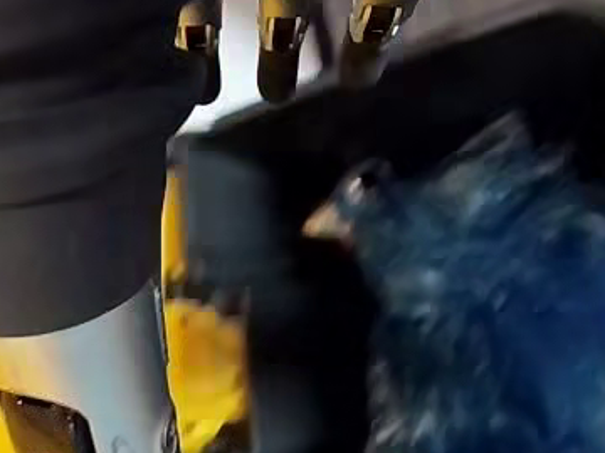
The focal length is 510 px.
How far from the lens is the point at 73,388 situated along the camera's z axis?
0.065 metres

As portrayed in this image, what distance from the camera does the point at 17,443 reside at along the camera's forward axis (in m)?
0.068

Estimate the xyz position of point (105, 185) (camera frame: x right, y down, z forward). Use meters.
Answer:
(-0.023, -0.005, 0.056)

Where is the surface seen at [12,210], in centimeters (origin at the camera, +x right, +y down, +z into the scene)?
(-3.2, -0.2, 5.1)

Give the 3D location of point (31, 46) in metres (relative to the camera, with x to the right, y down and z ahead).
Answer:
(-0.026, -0.017, 0.044)

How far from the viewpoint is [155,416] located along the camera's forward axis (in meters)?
0.076

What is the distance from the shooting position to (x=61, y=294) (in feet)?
0.189

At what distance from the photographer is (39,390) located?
0.205 feet

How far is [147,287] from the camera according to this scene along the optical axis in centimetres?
6.7

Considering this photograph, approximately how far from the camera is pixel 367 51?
0.161 metres

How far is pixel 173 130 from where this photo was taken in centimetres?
6.3

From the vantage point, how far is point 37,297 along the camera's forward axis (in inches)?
2.22
